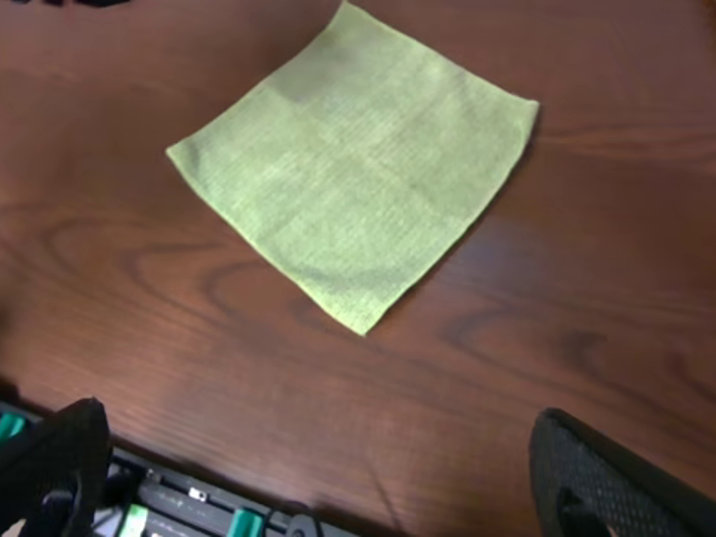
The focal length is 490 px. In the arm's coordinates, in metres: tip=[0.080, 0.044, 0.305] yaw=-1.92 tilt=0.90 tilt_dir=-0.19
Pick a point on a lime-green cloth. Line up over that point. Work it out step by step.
Lime-green cloth: at (352, 164)
Where the gripper would land: (395, 487)
Offset right in the image ≈ -0.025 m
Offset up in the image ≈ 0.304 m
Image right, in the arm's axes = (cos(yaw), sin(yaw)) = (cos(-1.92), sin(-1.92)) = (-0.342, -0.940)
Image up, in the arm's axes = (-sin(yaw), cos(yaw)) = (0.940, -0.342)
Move = offset right · image right + offset up · image up = -0.025 · (-0.342, -0.940) + 0.304 · (0.940, -0.342) = (0.294, -0.080) m
New position = tip + move = (0.080, 0.044) + (0.294, -0.080) = (0.374, -0.036) m
Distance to move = √(0.294² + (-0.080)²) = 0.305 m
Lined up before the move (within 0.02 m)? 0.305 ≥ 0.02, so no
